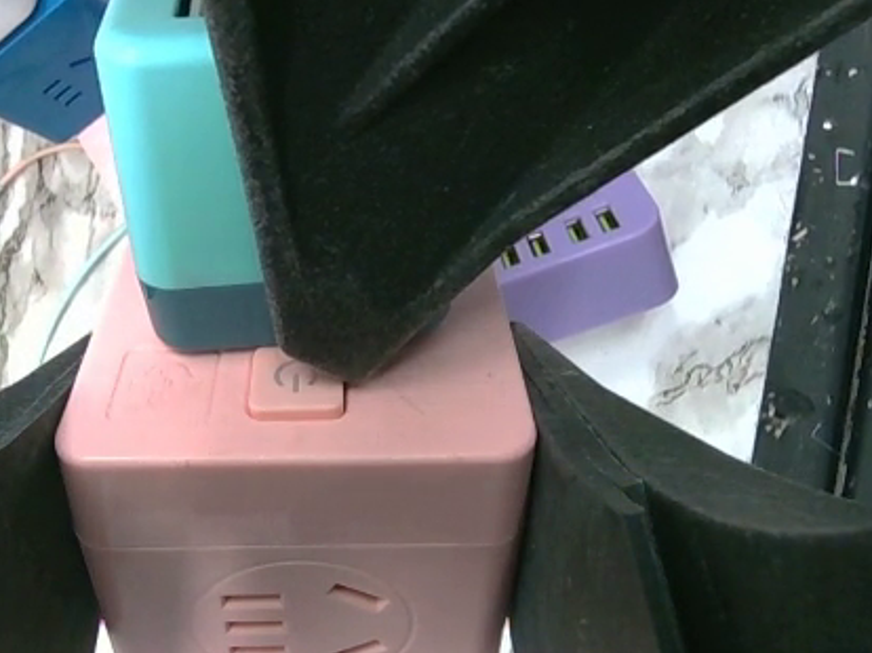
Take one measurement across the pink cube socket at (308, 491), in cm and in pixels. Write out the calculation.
Physical size ≈ 5.5 cm
Opposite edges: (66, 482), (523, 500)
Apparent size = √((523 − 66)² + (500 − 482)²) = 457 px
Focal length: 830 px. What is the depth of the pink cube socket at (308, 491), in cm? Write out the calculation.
Depth = focal length × physical size ÷ apparent size = 830 × 5.5 ÷ 457 = 10.0 cm
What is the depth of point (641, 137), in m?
0.075
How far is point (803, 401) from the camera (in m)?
0.271
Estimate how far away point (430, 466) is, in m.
0.096
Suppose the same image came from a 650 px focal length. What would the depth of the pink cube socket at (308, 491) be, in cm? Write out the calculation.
Depth = focal length × physical size ÷ apparent size = 650 × 5.5 ÷ 457 = 7.8 cm
